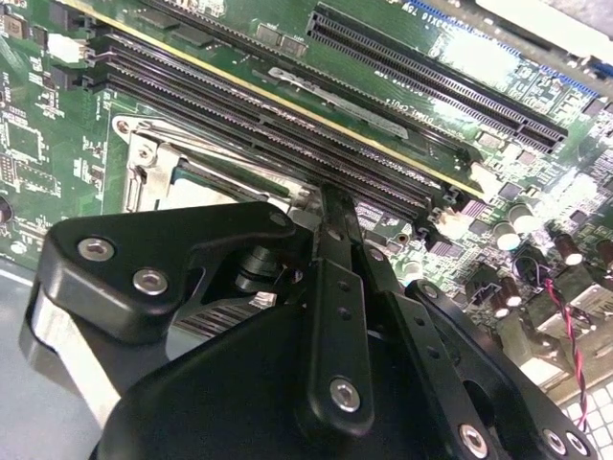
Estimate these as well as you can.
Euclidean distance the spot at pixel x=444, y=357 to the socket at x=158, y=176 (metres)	0.132
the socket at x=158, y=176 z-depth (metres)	0.161
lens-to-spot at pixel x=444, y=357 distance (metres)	0.083
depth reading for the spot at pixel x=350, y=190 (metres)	0.155
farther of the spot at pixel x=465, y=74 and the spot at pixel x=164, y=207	spot at pixel x=164, y=207
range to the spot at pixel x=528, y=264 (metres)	0.152
